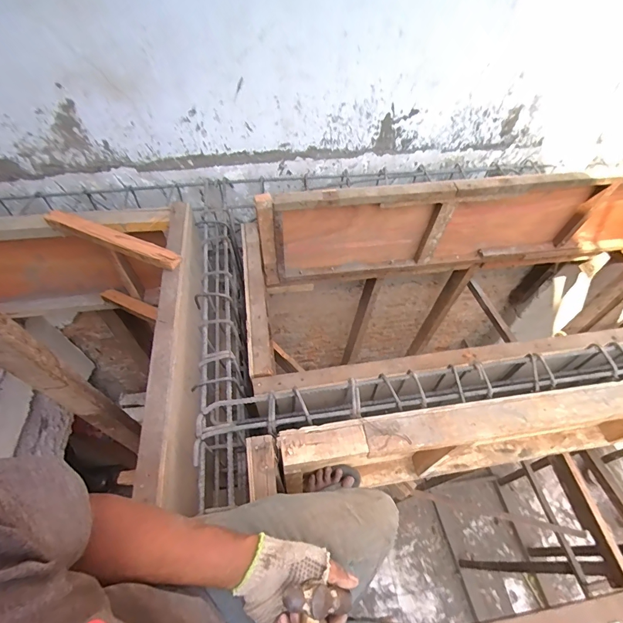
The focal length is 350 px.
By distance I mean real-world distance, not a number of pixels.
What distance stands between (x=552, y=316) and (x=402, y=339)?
89.3 centimetres

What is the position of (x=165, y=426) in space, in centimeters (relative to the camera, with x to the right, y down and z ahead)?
(-29.2, 23.1, 69.9)

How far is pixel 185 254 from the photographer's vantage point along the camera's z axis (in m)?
0.99

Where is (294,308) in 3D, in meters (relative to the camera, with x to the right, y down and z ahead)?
(-0.094, -0.018, 1.975)

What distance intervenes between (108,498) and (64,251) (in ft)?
3.35

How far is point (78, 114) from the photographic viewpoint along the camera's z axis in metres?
1.09

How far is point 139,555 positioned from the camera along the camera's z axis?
0.39 metres

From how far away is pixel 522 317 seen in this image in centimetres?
213.7

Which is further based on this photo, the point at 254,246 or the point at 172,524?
the point at 254,246

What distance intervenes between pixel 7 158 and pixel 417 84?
1.34 meters

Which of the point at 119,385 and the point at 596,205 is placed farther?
the point at 119,385

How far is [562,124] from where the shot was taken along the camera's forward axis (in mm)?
1234

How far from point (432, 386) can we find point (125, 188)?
3.906ft

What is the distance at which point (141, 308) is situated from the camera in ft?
4.16

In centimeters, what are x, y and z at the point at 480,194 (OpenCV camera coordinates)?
(56.2, -39.0, 116.4)

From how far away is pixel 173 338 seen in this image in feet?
2.65

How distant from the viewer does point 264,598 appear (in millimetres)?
416

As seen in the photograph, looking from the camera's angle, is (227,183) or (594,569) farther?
(594,569)

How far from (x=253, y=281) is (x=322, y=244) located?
1.299 ft

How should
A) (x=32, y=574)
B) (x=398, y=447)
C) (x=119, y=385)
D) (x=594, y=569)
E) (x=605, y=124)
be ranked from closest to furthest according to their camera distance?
(x=32, y=574), (x=398, y=447), (x=605, y=124), (x=594, y=569), (x=119, y=385)

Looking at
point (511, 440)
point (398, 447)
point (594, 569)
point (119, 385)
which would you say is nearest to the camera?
point (398, 447)

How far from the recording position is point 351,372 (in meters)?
0.87

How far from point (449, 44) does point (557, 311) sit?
170.9 cm
